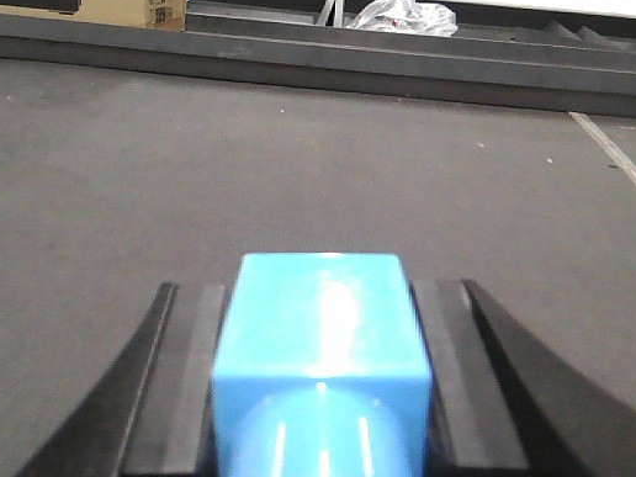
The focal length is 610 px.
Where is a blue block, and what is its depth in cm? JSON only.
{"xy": [322, 318], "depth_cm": 9.7}
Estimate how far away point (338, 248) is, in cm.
62.6
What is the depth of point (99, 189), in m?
0.691
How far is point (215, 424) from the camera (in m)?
0.083
